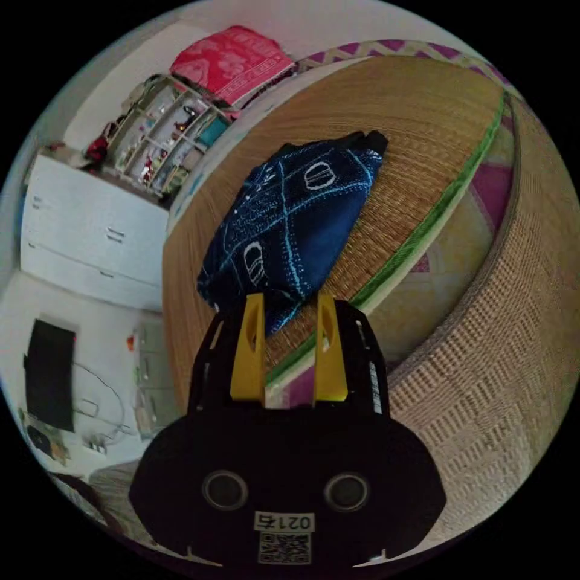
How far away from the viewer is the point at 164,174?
1645 mm

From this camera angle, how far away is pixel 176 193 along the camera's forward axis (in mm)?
1765

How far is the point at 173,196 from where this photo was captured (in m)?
1.765
